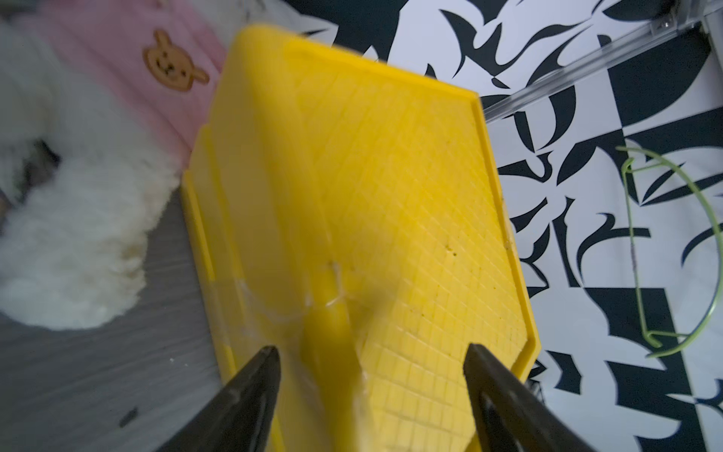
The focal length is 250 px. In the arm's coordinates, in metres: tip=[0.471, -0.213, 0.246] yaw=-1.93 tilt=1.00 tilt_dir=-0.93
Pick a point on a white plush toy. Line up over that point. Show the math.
White plush toy: pixel (73, 236)
Going straight down, the gripper lands at: (364, 359)
Error right in the picture ≈ -0.109 m
Error up in the picture ≈ 0.056 m
Picture right, in the arm's axes = (cos(yaw), sin(yaw)) = (cos(-1.93), sin(-1.93)) = (-0.352, -0.936)
Picture up, in the arm's axes = (-sin(yaw), cos(yaw)) = (0.936, -0.352)
Move = error right × picture right + error up × picture up = -0.109 × (-0.352, -0.936) + 0.056 × (0.936, -0.352) = (0.091, 0.082) m
New position = tip + move = (0.471, -0.213) + (0.091, 0.082) = (0.562, -0.131) m
Distance to move = √(0.091² + 0.082²) = 0.122 m
Already lined up (within 0.02 m)? 0.122 ≥ 0.02, so no
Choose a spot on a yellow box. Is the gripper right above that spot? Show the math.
Yellow box: pixel (357, 262)
Going straight down, the gripper lands at: (364, 359)
Error right in the picture ≈ -0.005 m
Error up in the picture ≈ 0.034 m
Picture right, in the arm's axes = (cos(yaw), sin(yaw)) = (cos(-1.93), sin(-1.93)) = (-0.352, -0.936)
Picture up, in the arm's axes = (-sin(yaw), cos(yaw)) = (0.936, -0.352)
Move = error right × picture right + error up × picture up = -0.005 × (-0.352, -0.936) + 0.034 × (0.936, -0.352) = (0.034, -0.007) m
New position = tip + move = (0.471, -0.213) + (0.034, -0.007) = (0.505, -0.220) m
Distance to move = √(0.034² + (-0.007)²) = 0.035 m
Lined up (within 0.02 m)? 0.035 ≥ 0.02, so no
